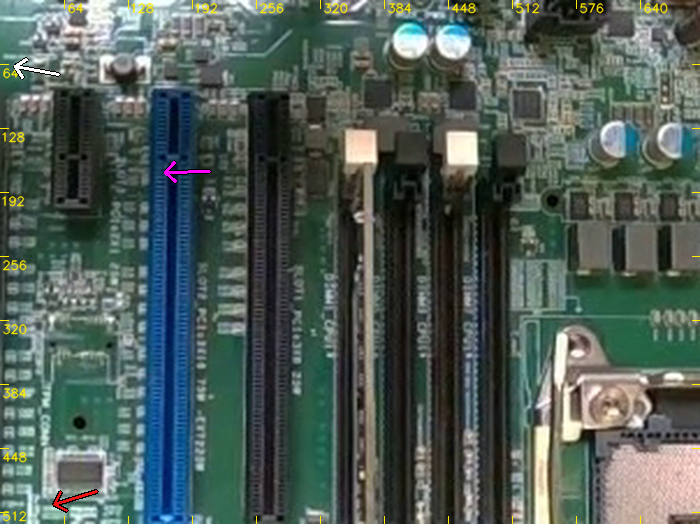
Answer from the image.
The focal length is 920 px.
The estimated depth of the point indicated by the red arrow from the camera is 0.189 m.
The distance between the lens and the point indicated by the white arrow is 0.197 m.
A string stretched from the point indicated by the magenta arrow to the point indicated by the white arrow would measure 0.043 m.
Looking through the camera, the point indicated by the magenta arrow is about 0.190 m away.
